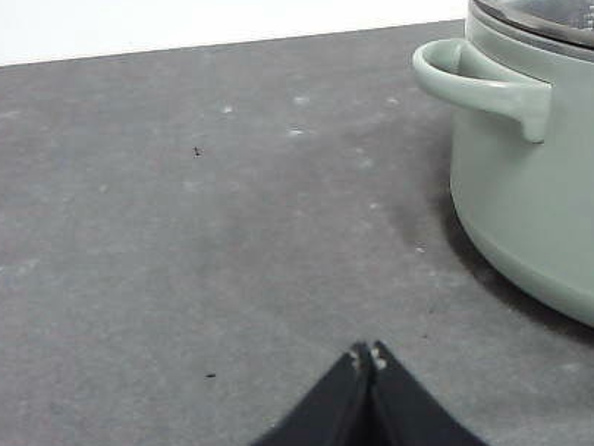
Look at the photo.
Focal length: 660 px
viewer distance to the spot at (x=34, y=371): 32 centimetres.
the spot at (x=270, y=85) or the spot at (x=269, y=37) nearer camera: The spot at (x=270, y=85).
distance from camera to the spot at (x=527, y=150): 27 centimetres.
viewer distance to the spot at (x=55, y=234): 42 centimetres.
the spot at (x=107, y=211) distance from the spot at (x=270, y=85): 24 centimetres.
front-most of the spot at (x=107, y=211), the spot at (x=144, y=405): The spot at (x=144, y=405).
